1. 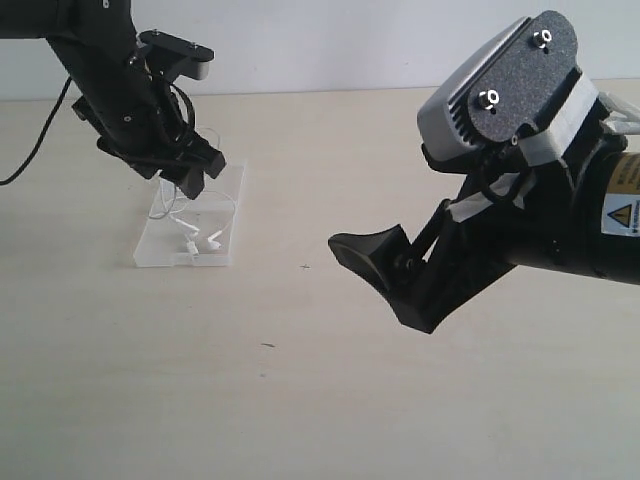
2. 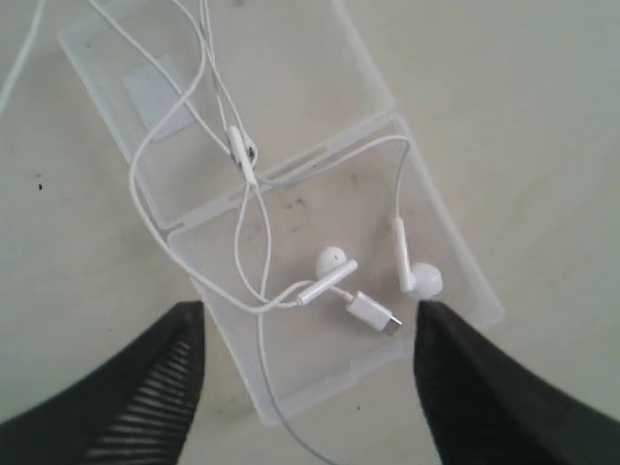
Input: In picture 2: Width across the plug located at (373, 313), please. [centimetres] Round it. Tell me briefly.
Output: I'd say 1 centimetre.
